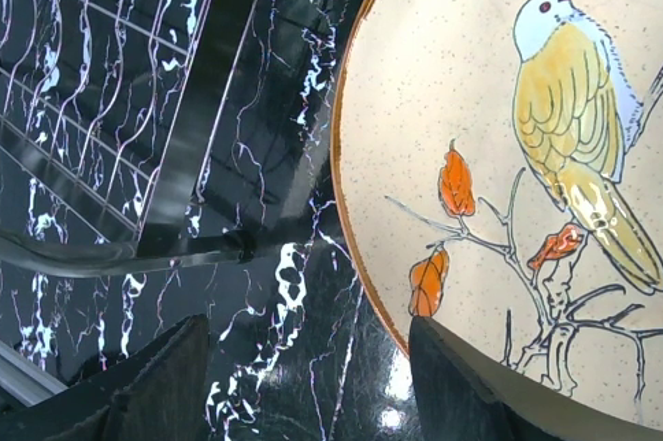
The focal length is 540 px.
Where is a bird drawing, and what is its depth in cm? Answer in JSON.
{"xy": [577, 107], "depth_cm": 17.1}
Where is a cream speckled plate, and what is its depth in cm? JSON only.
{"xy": [541, 128], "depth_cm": 17.9}
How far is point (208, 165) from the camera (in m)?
0.382
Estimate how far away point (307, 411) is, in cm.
35.1
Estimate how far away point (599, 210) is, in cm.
16.9
